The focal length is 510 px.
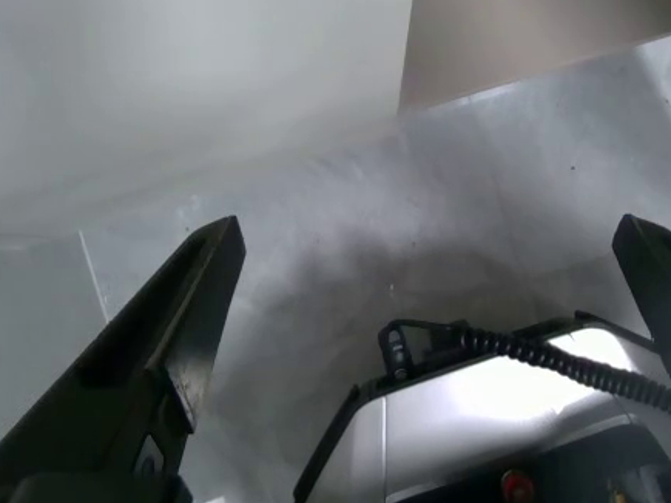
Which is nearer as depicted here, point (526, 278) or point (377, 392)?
point (377, 392)

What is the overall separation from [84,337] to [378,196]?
1.312 feet

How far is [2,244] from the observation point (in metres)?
0.528

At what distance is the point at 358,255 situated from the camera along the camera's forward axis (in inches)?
26.36

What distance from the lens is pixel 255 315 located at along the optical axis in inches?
26.77

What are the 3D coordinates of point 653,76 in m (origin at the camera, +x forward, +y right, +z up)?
(0.640, 0.435, 0.241)

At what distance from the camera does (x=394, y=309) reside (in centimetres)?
67.1

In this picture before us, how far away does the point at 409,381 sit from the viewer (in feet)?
1.483

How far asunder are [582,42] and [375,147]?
0.274 m

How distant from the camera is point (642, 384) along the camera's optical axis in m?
0.430

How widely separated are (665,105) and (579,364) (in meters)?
0.435

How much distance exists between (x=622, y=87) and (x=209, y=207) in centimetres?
57.7

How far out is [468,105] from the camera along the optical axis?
2.138ft

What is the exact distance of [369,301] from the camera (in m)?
0.673

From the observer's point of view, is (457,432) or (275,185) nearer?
(457,432)

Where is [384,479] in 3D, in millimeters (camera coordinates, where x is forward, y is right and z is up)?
(462, 47, -212)

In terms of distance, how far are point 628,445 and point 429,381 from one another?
0.668ft

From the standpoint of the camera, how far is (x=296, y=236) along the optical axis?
0.670 m

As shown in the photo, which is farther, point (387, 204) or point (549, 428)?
point (387, 204)

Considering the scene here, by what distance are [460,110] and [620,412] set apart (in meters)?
0.412

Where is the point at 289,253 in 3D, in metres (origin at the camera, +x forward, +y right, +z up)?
(0.673, -0.058, -0.003)
